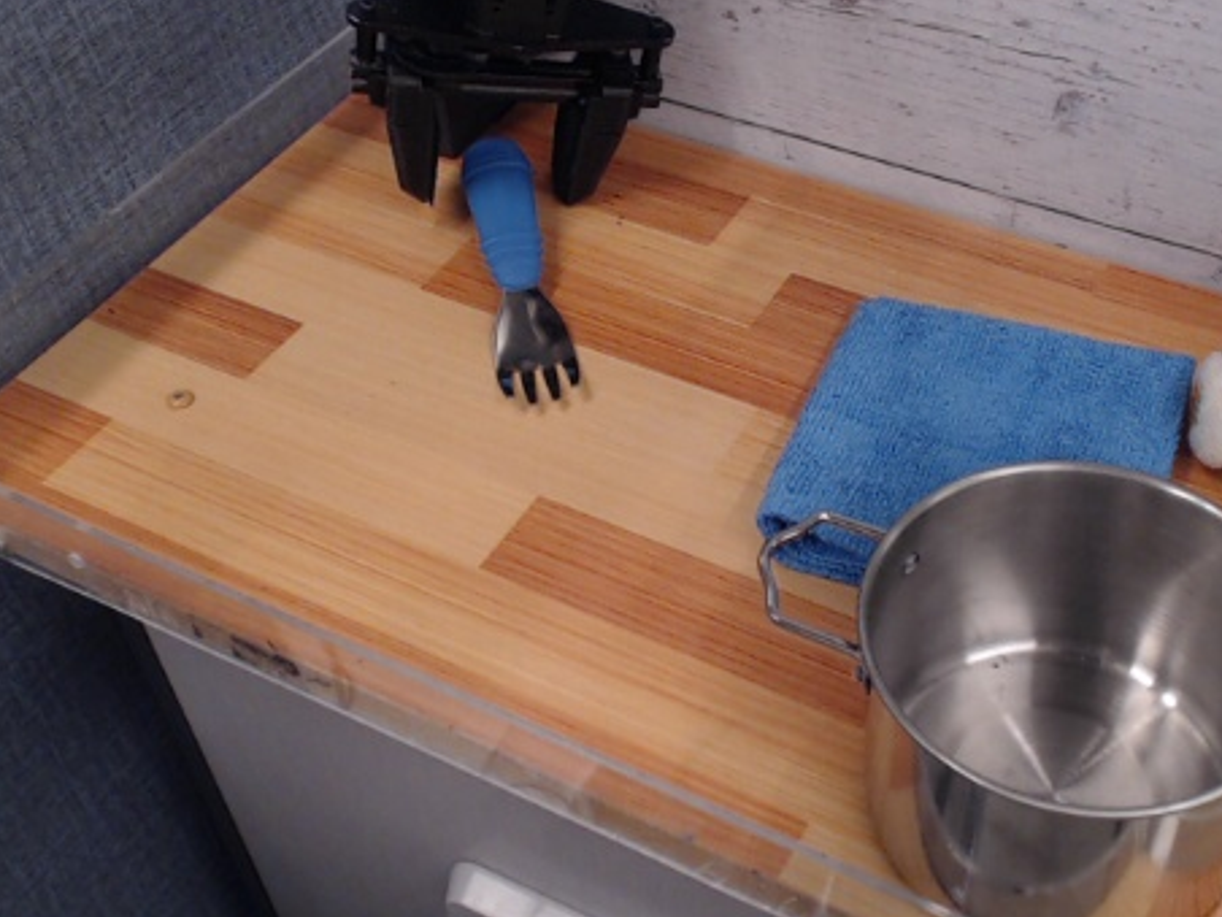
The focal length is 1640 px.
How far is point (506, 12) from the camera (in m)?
0.51
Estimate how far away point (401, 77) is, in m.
0.52
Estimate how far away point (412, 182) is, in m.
0.55
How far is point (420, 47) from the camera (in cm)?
53.5
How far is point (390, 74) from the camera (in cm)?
51.8
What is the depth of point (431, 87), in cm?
52.3
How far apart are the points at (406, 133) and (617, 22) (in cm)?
7.8
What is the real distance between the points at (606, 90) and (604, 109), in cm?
0.7
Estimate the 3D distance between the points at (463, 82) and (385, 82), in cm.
2.5
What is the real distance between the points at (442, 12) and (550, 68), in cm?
4.1
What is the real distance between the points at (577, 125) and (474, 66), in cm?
4.6
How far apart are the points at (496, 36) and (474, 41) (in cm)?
0.7
